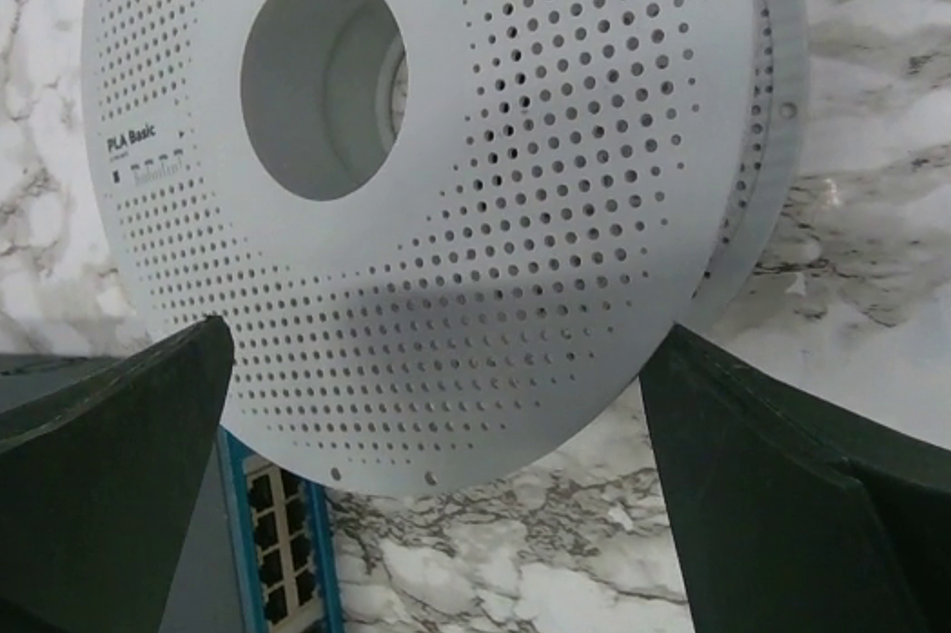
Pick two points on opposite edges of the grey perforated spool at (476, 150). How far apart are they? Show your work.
Real span ≈ 20.3 cm
Edges: (89, 150), (795, 150)
Apparent span = 795 - 89 = 706 px
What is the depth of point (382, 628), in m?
0.270
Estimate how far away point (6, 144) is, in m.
0.386
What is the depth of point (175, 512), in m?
0.123
